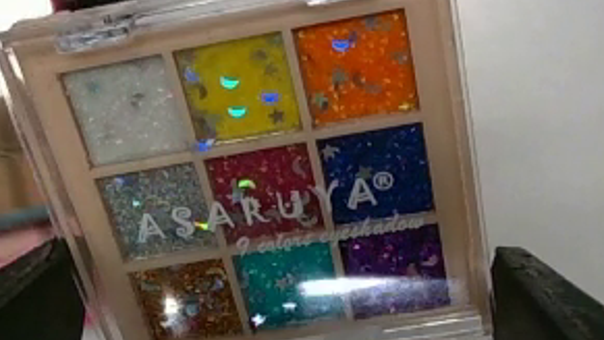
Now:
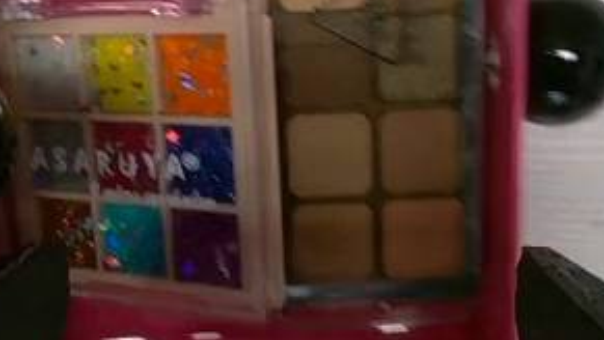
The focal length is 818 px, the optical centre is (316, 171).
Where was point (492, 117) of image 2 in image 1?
moved
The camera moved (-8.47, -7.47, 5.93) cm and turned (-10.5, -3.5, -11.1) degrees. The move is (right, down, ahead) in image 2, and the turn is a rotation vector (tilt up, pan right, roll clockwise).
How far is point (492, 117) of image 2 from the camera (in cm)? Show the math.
Match in image 1: it moved, so can't triangulate
Depth ≈ 17.2 cm
